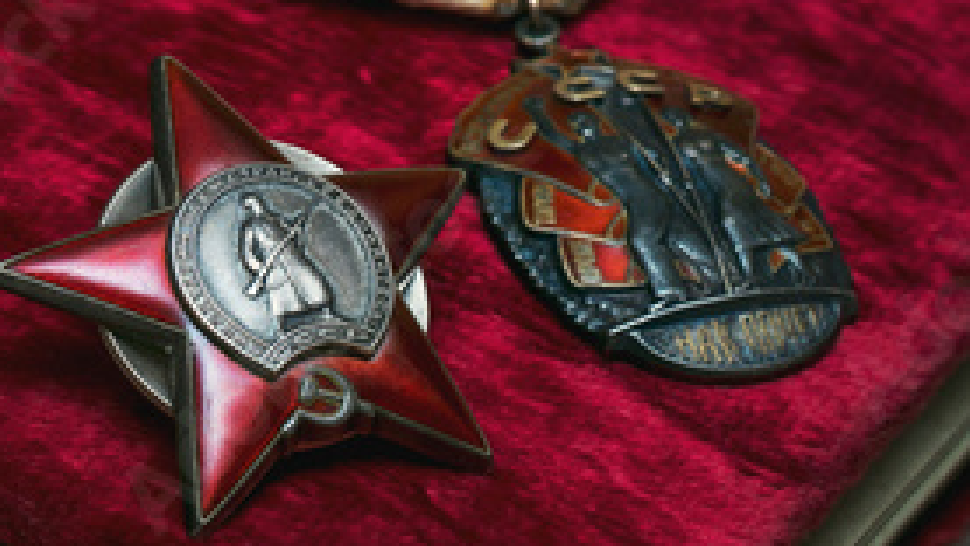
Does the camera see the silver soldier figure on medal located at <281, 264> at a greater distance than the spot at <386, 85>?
nope
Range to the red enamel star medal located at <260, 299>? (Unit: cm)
32.0 cm
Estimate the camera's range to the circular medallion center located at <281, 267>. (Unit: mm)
322 mm
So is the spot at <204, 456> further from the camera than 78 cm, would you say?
nope
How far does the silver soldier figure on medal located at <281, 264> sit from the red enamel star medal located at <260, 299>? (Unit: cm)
0.5 cm
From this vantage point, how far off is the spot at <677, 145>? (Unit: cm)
36.2 cm
